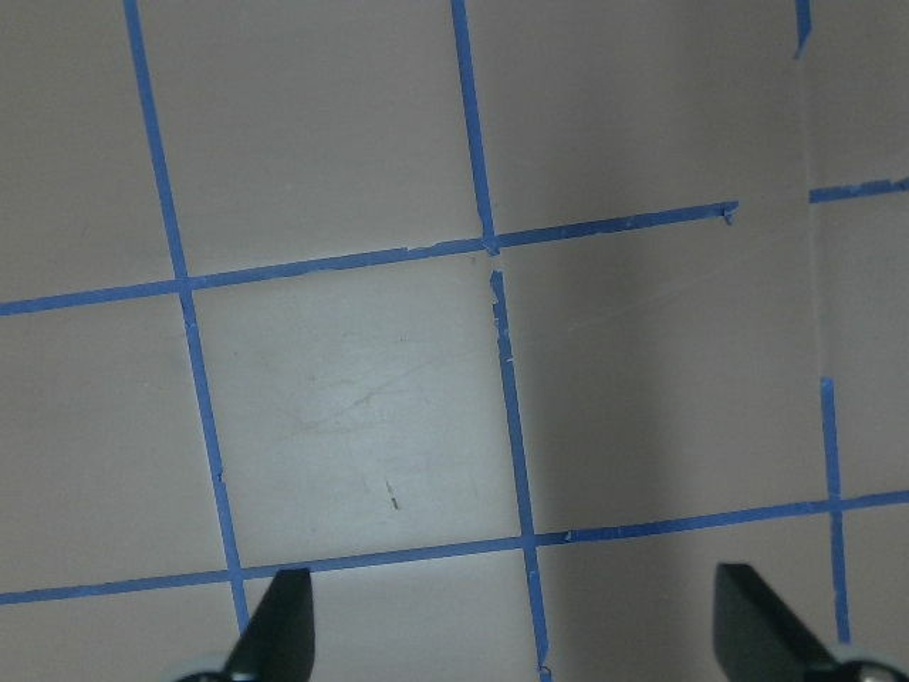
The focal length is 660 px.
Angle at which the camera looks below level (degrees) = 82
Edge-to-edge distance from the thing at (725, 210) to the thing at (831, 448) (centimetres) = 14
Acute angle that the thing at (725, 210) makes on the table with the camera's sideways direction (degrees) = 6
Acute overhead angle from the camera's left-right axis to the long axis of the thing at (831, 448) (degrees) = 82
